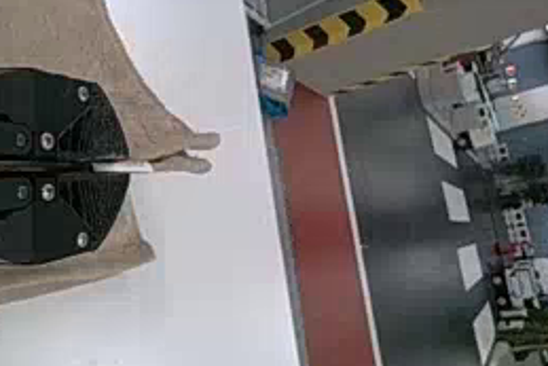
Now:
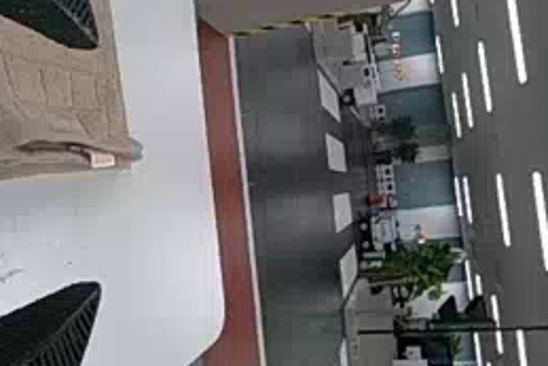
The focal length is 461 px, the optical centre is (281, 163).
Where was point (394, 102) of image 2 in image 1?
[517, 140]
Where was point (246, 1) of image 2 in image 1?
[342, 58]
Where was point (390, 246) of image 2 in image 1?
[532, 302]
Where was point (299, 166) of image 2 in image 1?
[415, 219]
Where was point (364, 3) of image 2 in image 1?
[475, 44]
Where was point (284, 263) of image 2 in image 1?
[409, 331]
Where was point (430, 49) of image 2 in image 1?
out of view
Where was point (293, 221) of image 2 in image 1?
[414, 282]
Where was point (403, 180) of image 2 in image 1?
[537, 225]
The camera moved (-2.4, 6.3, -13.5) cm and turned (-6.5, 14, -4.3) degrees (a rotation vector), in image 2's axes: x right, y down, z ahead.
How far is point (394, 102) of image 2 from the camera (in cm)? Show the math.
Same point in image 1: (517, 140)
Lens distortion: small
With the camera's turn undone = (517, 140) rotated by (6.5, -14, 4.3) degrees = (393, 104)
Shift in y = 104 - 102 = 2 px, too small to triangulate
Depth by eye ~ 1140.5 cm
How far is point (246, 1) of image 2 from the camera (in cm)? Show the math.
Same point in image 1: (342, 58)
Lens distortion: small
With the camera's turn undone = (342, 58) rotated by (6.5, -14, 4.3) degrees = (239, 2)
Shift in x = 239 - 246 = -7 px, too small to triangulate
Depth by eye ~ 254.5 cm
